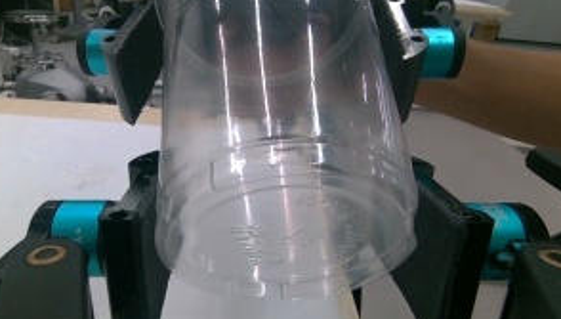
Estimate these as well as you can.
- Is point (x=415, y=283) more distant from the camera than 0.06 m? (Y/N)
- Y.
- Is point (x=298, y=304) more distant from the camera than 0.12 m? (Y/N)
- Y.
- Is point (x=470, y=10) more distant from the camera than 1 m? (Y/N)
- Y.
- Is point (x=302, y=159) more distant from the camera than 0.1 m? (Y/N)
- N.
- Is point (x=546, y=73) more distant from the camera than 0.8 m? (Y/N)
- N.
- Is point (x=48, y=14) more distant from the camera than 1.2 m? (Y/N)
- Y.
